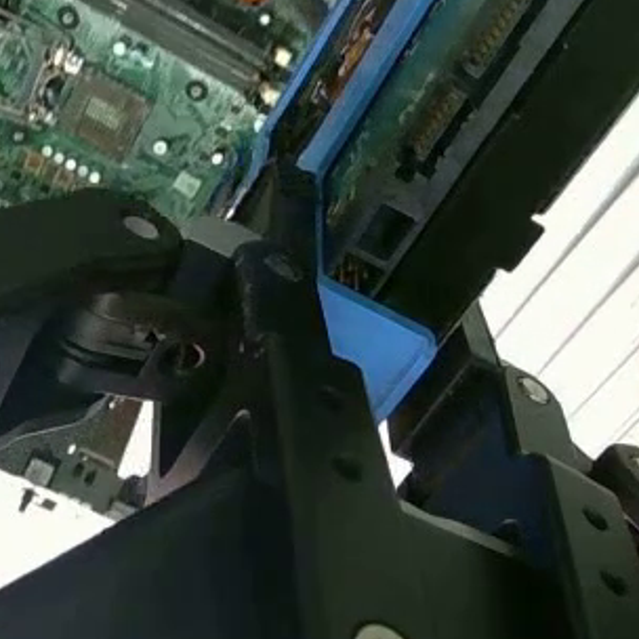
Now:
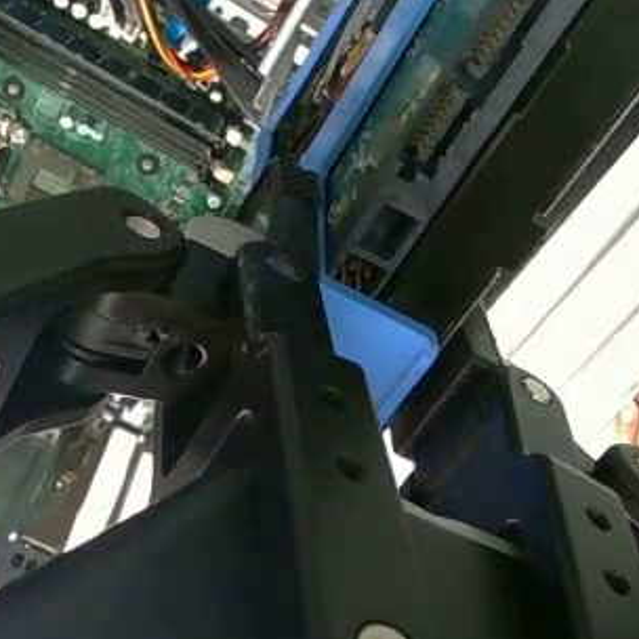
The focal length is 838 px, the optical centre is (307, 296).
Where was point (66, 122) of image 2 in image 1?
[119, 49]
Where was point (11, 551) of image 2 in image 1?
[72, 461]
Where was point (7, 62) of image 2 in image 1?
out of view
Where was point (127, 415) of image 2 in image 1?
hidden
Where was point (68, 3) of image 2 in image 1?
out of view
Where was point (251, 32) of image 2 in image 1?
out of view
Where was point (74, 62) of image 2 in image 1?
out of view
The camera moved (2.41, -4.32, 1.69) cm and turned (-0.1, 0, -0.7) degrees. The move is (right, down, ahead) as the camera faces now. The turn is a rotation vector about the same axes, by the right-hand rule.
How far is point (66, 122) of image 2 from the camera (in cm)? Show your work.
Match in image 1: (119, 49)
Lens distortion: small
Corrected for the turn = (119, 49) rotated by (0.1, 0, 0.7) degrees = (122, 45)
Parallax in y = 45 - 122 = -77 px
Pixels from centre = 45 - 296 = -251 px
Depth = (focal length * move down - pixels from centre * move ahead) / parallax = (838 * (-4.32) - (-251) * 1.69) / (-77) = (-3620.16 - (-424.19)) / (-77) = -3195.97 / (-77) = 41.5 cm
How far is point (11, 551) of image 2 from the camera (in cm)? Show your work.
Match in image 1: (72, 461)
Lens distortion: small
Corrected for the turn = (72, 461) rotated by (0.1, 0, 0.7) degrees = (70, 457)
Parallax in y = 457 - 551 = -94 px
Pixels from centre = 457 - 296 = 161 px
Depth = (focal length * move down - pixels from centre * move ahead) / parallax = (838 * (-4.32) - 161 * 1.69) / (-94) = (-3620.16 - 272.09) / (-94) = -3892.25 / (-94) = 41.4 cm
